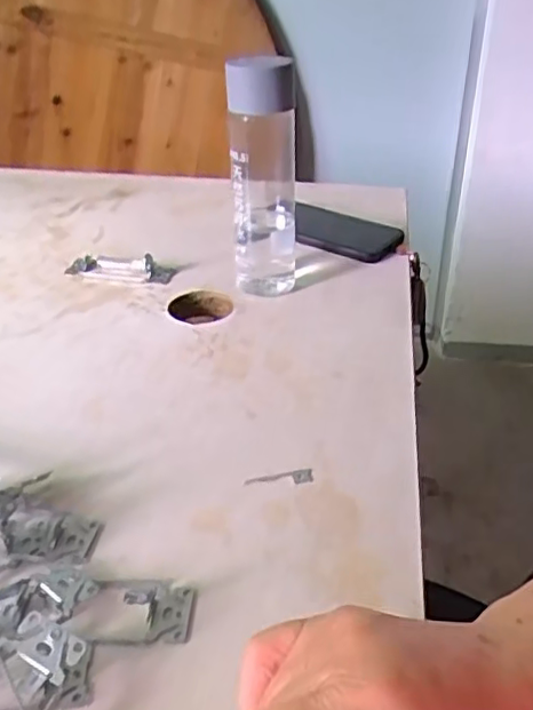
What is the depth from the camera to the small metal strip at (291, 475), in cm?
44.4
